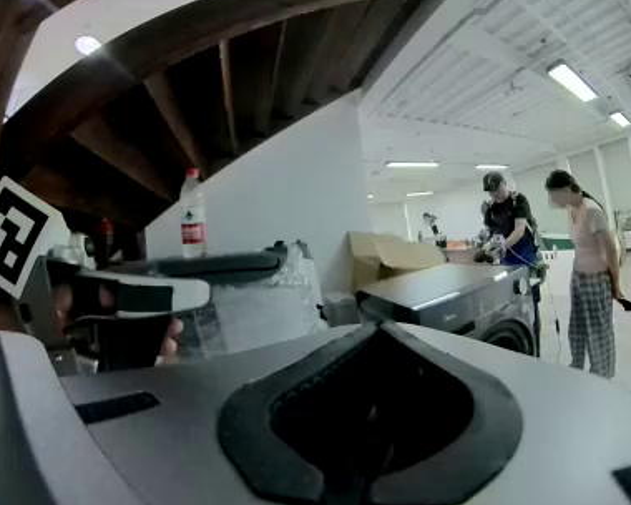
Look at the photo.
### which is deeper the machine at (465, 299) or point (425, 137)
point (425, 137)

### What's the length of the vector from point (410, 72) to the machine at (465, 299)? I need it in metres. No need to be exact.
1.83

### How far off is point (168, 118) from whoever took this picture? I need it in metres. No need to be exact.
0.92

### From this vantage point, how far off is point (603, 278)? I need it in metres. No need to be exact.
0.99

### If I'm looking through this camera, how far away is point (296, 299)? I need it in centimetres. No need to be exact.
62

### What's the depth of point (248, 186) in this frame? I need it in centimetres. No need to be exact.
185

